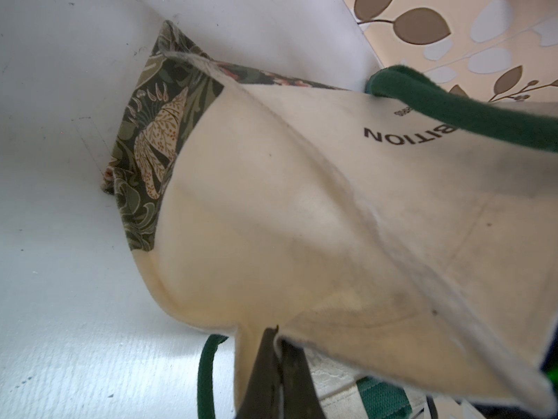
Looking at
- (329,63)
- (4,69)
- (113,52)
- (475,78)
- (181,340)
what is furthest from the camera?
(475,78)

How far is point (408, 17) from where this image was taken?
454mm

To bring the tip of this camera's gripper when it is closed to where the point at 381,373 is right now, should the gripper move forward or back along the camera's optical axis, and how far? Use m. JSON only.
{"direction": "back", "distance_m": 0.020}

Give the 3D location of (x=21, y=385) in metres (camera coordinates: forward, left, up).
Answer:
(0.149, 0.162, -0.103)

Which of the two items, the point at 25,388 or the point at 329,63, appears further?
the point at 329,63

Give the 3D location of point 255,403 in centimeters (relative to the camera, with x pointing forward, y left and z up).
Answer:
(6.2, 0.6, -4.8)

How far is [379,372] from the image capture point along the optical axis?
7.6cm

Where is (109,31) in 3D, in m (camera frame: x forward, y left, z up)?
(0.184, 0.133, 0.130)

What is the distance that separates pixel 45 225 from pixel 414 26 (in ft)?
2.084

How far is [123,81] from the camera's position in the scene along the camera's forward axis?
190 mm

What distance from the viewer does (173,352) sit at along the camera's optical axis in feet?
0.687

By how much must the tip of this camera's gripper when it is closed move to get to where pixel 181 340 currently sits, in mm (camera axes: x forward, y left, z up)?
(119, 90, -62)

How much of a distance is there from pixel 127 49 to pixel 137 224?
13.5 cm

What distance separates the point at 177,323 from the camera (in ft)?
0.695

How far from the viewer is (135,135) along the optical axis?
0.611 feet

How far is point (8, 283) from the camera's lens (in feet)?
0.480

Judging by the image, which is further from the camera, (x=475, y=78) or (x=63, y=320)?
(x=475, y=78)

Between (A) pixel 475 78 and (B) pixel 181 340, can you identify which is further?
(A) pixel 475 78

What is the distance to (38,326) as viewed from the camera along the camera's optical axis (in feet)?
0.507

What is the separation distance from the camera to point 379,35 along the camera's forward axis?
19.46 inches

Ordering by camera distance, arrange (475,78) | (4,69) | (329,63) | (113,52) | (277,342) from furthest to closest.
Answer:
(475,78), (329,63), (113,52), (4,69), (277,342)

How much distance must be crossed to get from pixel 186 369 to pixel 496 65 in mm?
766

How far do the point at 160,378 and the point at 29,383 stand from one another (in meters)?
0.083

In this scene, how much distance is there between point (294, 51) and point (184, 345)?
363 millimetres

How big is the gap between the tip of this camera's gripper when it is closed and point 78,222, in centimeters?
16.8

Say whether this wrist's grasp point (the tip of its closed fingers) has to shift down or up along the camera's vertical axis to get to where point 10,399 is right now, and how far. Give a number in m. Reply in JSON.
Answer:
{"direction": "down", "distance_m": 0.060}

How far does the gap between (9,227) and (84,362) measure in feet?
0.325
